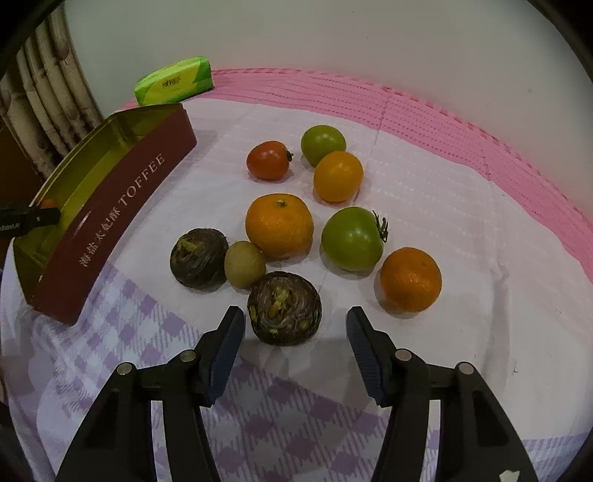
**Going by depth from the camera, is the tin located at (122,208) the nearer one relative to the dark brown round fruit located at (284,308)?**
No

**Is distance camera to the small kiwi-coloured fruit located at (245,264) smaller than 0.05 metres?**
No

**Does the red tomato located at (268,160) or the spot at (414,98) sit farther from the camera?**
The spot at (414,98)

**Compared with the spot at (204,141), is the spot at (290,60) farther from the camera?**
Yes

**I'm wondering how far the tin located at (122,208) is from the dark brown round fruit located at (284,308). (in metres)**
Roughly 0.16 metres

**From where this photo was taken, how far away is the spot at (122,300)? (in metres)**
Roughly 0.13 metres

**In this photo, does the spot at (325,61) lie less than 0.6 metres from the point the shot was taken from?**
Yes

